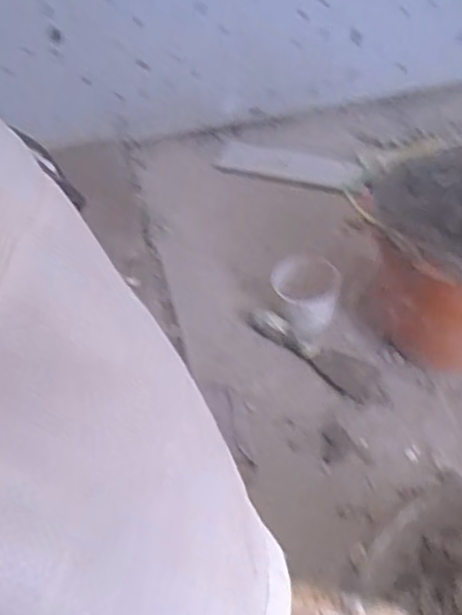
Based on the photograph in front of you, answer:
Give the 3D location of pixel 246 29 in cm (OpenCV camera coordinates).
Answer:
(3.2, -45.2, 117.4)

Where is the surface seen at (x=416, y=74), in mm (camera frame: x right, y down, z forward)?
(348, -418, 1246)

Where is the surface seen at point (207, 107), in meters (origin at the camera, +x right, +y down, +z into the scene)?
(-0.038, -0.351, 1.253)

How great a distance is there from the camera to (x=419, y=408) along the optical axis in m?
0.76

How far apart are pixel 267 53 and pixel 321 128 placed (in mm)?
155

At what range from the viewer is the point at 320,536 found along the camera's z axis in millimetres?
669

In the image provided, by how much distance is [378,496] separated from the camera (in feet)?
2.21

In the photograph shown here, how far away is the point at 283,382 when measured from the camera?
830 mm

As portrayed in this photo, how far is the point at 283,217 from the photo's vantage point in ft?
3.59

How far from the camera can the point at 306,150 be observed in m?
1.19

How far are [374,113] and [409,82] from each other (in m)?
0.10

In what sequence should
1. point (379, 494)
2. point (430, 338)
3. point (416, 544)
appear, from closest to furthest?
point (416, 544), point (379, 494), point (430, 338)

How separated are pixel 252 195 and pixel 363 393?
47.7 cm

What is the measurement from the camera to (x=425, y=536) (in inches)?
20.58

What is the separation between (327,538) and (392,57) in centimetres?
90.5

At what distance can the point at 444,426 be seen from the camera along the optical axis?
733 millimetres

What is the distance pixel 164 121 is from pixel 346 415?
0.71 meters

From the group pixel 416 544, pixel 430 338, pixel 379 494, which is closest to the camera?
pixel 416 544

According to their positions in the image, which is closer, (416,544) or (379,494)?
(416,544)

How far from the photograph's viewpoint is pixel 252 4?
114.3 cm

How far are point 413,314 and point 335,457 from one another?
7.89 inches

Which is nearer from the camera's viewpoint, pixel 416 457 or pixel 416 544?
pixel 416 544
